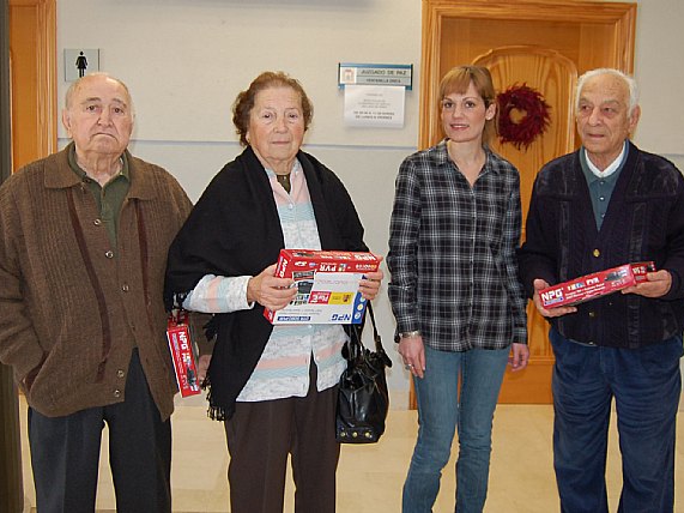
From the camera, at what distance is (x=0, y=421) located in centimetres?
256

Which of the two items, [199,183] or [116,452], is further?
[199,183]

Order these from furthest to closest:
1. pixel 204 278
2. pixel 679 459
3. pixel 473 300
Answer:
pixel 679 459 > pixel 473 300 > pixel 204 278

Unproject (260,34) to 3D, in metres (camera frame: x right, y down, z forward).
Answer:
(-0.44, -1.20, 4.03)

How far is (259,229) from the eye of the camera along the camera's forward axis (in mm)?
2031

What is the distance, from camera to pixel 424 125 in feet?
13.6

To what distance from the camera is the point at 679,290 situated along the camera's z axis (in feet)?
7.35

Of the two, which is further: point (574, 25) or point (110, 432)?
point (574, 25)

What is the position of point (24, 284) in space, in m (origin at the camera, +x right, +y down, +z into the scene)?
(-0.86, 0.08, 2.01)

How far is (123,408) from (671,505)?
1.74 meters

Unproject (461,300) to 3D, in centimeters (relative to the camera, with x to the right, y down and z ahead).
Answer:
(38, 14, 239)

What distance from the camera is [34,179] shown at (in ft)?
6.56

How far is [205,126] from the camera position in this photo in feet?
13.5

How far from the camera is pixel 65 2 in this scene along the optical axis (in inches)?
156

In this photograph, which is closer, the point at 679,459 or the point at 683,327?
the point at 683,327

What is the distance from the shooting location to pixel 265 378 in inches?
80.3

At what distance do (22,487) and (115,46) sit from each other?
2304 mm

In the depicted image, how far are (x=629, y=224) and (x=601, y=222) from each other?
8 centimetres

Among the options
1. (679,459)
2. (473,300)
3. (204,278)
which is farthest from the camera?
(679,459)

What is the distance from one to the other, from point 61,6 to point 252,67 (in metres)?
1.05

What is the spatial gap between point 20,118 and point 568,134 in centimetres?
317

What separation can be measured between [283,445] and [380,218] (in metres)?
2.31

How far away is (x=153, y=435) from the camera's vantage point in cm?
211
